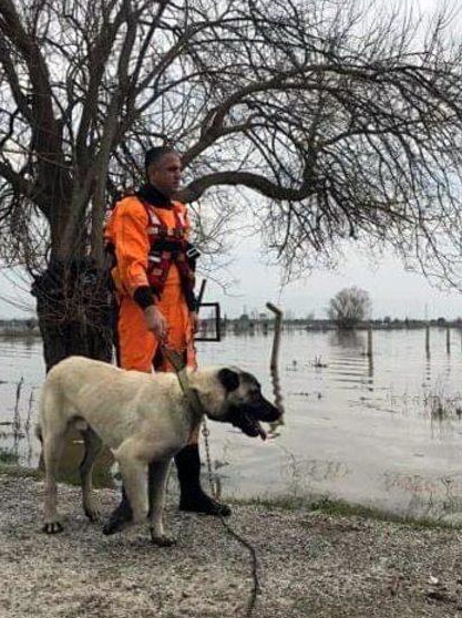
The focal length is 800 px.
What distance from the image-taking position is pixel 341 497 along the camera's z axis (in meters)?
10.1

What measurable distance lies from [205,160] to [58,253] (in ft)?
11.1

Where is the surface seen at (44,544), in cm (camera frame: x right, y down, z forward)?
(-120, 151, 522)

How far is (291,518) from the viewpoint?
20.4 feet

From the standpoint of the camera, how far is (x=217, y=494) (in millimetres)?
8768

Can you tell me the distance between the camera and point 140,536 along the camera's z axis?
5450 millimetres

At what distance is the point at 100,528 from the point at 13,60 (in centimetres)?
771

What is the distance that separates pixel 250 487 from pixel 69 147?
220 inches

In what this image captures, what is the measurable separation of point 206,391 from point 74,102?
24.4 feet

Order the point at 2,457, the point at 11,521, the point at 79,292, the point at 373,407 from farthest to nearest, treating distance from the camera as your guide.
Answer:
the point at 373,407 > the point at 2,457 > the point at 79,292 > the point at 11,521

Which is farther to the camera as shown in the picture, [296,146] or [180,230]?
[296,146]

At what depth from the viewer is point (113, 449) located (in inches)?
208

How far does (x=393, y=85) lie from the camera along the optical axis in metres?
11.0

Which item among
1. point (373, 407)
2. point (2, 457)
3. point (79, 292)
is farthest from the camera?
point (373, 407)

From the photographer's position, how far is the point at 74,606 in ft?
13.2

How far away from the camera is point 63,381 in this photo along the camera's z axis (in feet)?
18.3

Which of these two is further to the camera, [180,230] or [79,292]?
[79,292]

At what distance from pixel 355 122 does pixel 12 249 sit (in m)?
5.26

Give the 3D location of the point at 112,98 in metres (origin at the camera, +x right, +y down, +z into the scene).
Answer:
(-1.71, -3.04, 11.36)

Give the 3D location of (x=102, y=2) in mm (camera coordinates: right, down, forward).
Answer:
(-1791, -4274, 10911)

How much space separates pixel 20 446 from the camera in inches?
538

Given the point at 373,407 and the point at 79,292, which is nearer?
the point at 79,292

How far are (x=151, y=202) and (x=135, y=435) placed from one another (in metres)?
1.75
